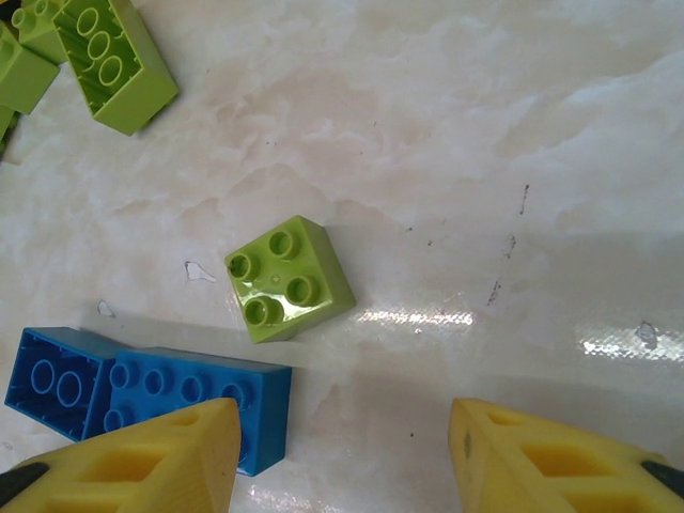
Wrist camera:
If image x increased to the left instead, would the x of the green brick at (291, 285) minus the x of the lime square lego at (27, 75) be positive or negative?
negative
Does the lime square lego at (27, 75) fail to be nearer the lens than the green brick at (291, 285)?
yes
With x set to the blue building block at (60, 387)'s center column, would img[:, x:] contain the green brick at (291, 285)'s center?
yes
